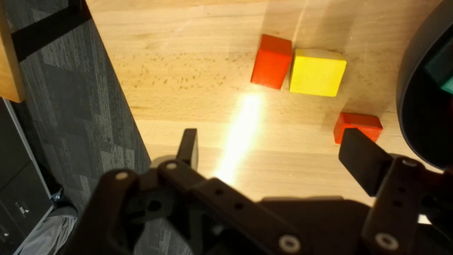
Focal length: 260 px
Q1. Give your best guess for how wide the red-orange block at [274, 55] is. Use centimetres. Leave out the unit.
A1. 2.8

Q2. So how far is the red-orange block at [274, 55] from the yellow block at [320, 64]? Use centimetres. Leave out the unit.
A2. 3.7

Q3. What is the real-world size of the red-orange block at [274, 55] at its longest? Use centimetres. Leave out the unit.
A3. 4.3

